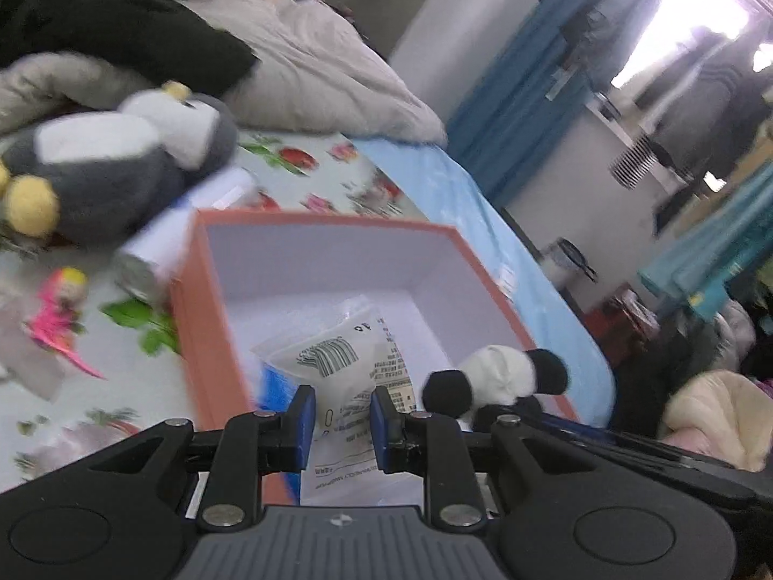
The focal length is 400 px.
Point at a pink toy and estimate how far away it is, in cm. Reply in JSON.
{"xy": [62, 293], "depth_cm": 29.1}
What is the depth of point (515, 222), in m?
2.336
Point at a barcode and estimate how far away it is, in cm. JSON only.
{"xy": [330, 356], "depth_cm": 14.7}
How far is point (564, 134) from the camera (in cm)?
194.3
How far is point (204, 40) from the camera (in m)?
0.433
